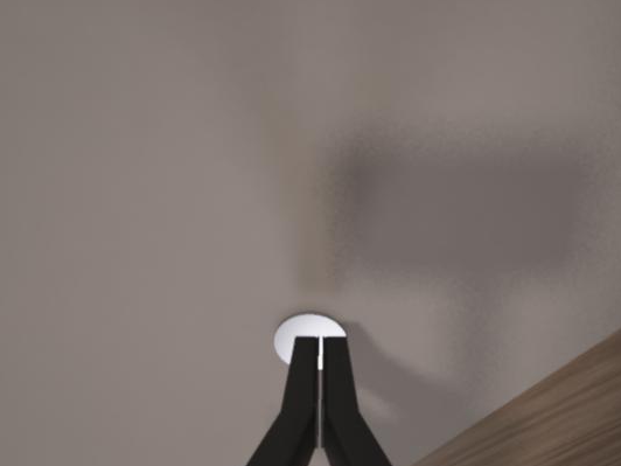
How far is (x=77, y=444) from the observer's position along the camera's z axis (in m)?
0.18

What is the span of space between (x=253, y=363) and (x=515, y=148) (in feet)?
0.36

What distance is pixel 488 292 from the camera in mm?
135

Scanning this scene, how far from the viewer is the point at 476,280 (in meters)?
0.13

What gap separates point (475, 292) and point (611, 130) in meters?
0.06

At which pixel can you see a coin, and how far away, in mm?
(305,326), 143 mm

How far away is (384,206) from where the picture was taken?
123 mm

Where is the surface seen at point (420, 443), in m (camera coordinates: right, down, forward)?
(0.045, 0.086, 0.171)

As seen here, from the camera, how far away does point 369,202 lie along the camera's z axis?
0.402 ft

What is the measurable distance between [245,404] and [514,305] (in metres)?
0.10

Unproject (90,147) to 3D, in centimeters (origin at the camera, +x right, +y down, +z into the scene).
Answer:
(-5.9, -2.3, 11.9)

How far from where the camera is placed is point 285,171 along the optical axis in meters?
0.12

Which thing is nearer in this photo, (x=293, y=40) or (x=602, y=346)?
(x=293, y=40)

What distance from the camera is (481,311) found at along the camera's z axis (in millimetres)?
139

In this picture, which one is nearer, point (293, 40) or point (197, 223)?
point (293, 40)

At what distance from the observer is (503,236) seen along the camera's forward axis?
125mm

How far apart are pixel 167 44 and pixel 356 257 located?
2.98 inches
